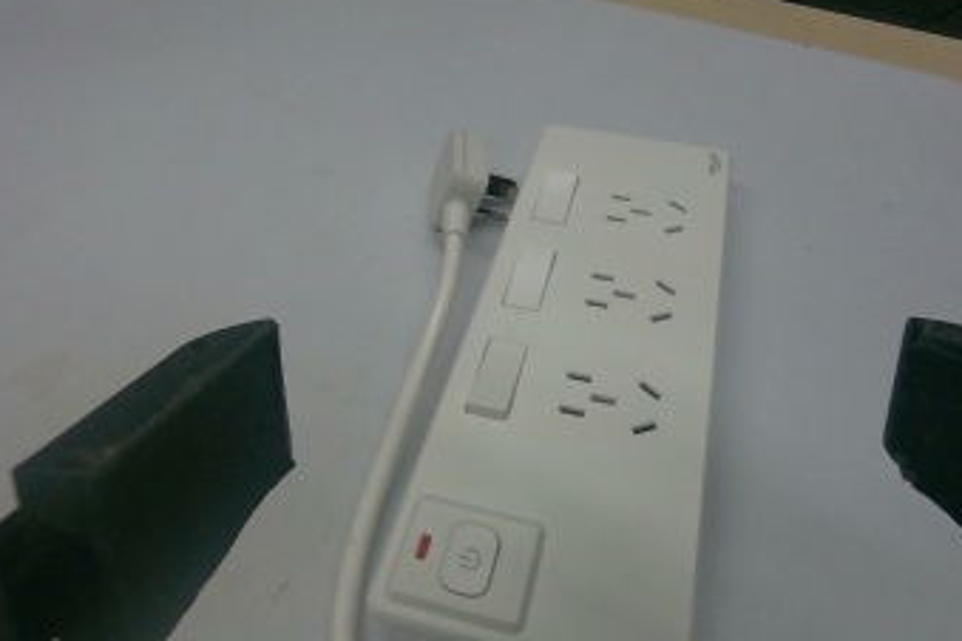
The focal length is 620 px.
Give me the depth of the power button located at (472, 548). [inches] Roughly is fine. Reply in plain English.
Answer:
In camera coordinates, the power button located at (472, 548) has a depth of 7 in.
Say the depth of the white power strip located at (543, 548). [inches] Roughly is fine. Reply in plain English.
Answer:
From the viewpoint of this photo, the white power strip located at (543, 548) is 7 in away.
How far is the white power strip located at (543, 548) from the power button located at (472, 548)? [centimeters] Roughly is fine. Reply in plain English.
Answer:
distance from the white power strip located at (543, 548) to the power button located at (472, 548) is roughly 2 cm
